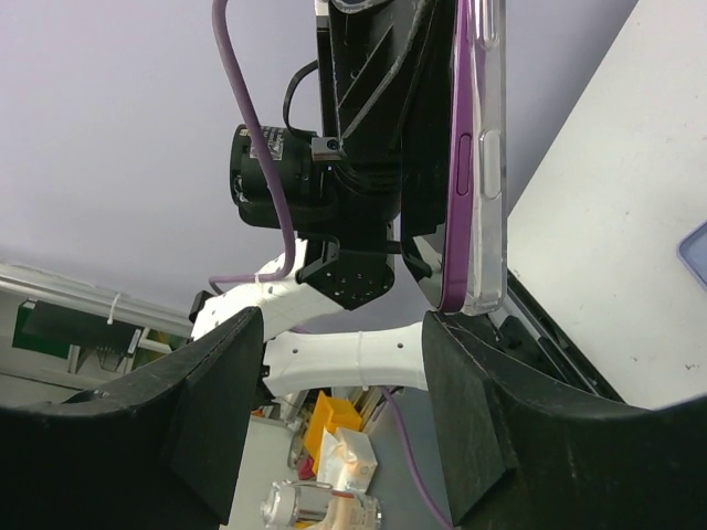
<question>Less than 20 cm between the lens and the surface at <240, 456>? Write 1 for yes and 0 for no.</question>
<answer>1</answer>
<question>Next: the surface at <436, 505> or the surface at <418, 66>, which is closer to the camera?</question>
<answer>The surface at <418, 66>.</answer>
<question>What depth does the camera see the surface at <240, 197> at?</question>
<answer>Roughly 28.8 cm.</answer>
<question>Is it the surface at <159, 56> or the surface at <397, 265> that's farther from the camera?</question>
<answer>The surface at <397, 265>.</answer>
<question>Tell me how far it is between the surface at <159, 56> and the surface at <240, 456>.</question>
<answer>Roughly 58.0 cm.</answer>
